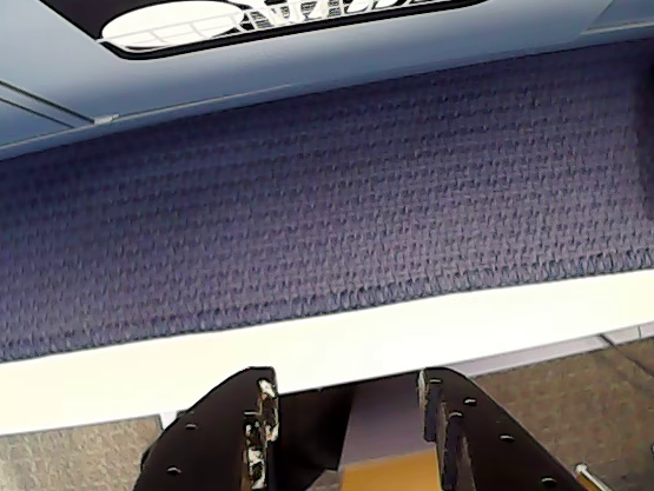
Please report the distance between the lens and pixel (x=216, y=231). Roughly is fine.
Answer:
33 cm.
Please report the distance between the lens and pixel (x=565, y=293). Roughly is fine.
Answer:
33 cm.
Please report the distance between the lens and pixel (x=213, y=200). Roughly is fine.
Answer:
33 cm.
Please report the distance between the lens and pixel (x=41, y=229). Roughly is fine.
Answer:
33 cm.
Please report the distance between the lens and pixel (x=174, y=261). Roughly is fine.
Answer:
33 cm.
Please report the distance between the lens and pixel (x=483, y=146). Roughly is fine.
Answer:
32 cm.
